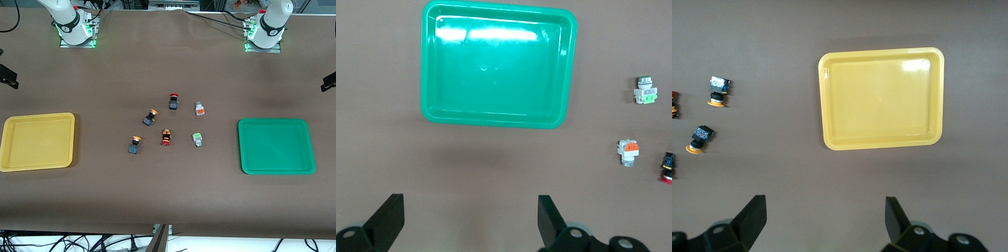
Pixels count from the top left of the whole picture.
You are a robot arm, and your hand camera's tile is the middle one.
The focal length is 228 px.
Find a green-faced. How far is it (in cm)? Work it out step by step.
Location: (645, 90)
Edge pixels: (645, 76), (645, 103)
Span in the image = 103 - 76 = 27 px
Real span ~ 6.3 cm
Distance = focal length * real span / span in the image = 228 * 6.3 / 27 = 53.2 cm
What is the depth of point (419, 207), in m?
0.586
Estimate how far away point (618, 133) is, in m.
0.568
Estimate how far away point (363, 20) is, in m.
0.492
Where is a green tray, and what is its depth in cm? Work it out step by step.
Location: (496, 70)
Edge pixels: (421, 59), (571, 70)
Span in the image = sqrt((571 - 421)**2 + (70 - 59)**2) = 150 px
Real span ~ 32.9 cm
Distance = focal length * real span / span in the image = 228 * 32.9 / 150 = 50.0 cm
